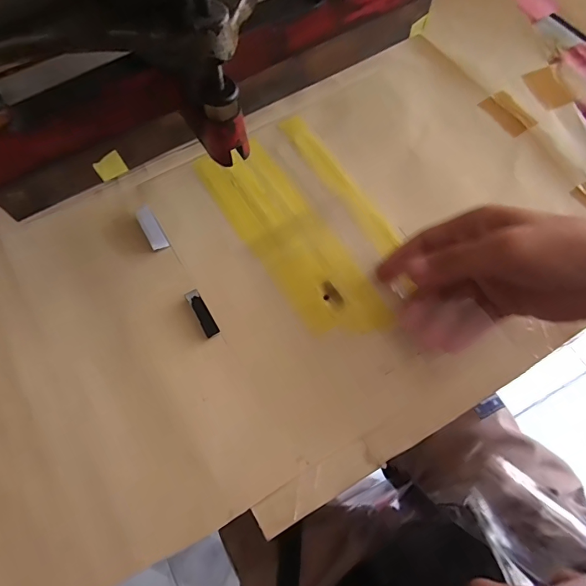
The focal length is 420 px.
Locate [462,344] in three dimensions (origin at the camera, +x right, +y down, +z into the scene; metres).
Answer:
(0.109, 0.033, 0.273)

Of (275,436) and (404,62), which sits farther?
(404,62)

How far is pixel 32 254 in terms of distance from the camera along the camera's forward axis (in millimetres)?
329

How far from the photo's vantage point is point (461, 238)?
0.900 feet

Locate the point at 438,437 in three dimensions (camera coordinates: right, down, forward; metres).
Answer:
(0.150, 0.149, 0.438)

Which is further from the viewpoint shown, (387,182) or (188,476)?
(387,182)

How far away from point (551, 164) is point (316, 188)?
195mm

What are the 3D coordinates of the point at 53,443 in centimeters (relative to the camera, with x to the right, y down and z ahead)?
(-15.1, 9.5, 26.7)

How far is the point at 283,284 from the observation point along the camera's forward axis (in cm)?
31.2

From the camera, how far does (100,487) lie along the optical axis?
0.834 feet

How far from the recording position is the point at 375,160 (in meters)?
0.356

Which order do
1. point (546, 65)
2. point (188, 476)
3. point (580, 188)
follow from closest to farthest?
point (188, 476)
point (580, 188)
point (546, 65)

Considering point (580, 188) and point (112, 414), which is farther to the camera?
point (580, 188)

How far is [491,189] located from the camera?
34.6cm

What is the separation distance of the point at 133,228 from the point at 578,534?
47.1cm

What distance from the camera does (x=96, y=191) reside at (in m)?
0.355

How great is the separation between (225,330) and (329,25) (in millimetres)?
236

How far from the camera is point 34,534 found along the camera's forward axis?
0.247 m

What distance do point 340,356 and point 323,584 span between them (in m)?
0.306

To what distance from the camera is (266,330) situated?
0.297m

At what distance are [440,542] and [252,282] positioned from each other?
0.302 metres

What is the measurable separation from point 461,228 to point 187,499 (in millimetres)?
237

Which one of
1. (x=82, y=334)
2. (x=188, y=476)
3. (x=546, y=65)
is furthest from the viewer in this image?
(x=546, y=65)
